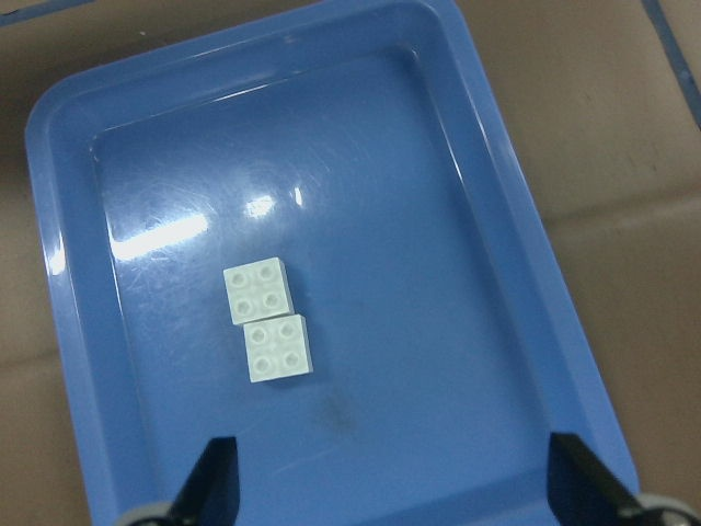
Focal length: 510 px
side shift to align with the block at pixel (276, 342):
Left by 0.053 metres
the tray at pixel (326, 136) target offset from the jaw tips:
Left by 0.028 metres, up by 0.118 metres, forward by 0.171 metres
the block at pixel (276, 342) distance along gripper axis:
0.113 metres
